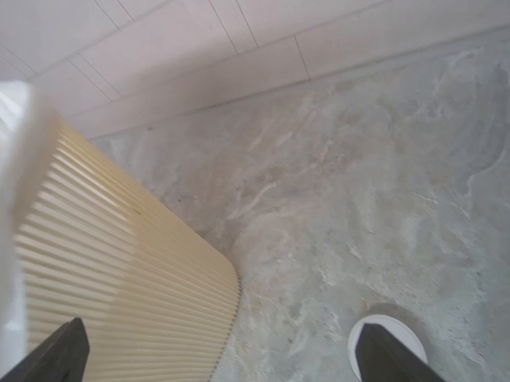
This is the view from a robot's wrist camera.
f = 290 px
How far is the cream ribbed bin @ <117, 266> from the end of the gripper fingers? 14.2 centimetres
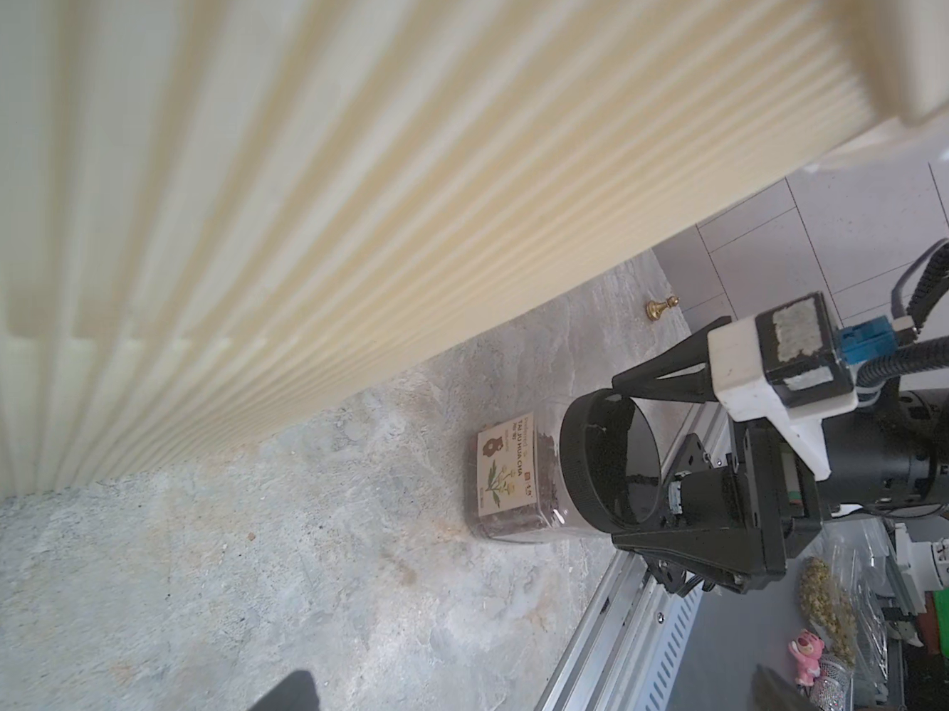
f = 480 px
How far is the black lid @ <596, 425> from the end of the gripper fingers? 21.5 centimetres
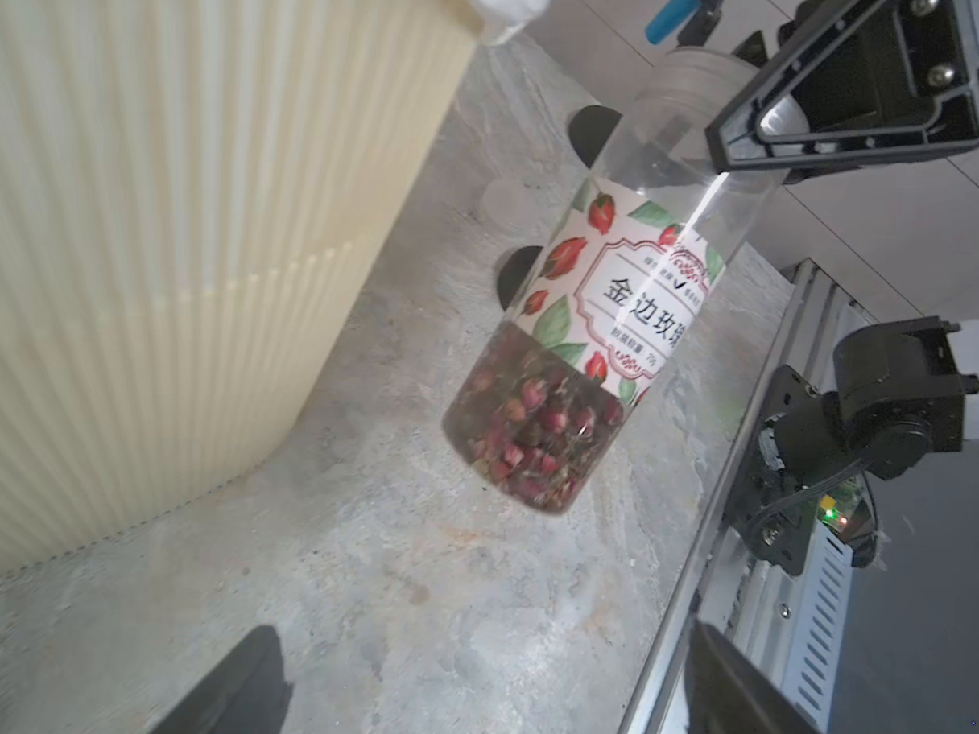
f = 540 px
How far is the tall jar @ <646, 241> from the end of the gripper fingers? 14.4 centimetres
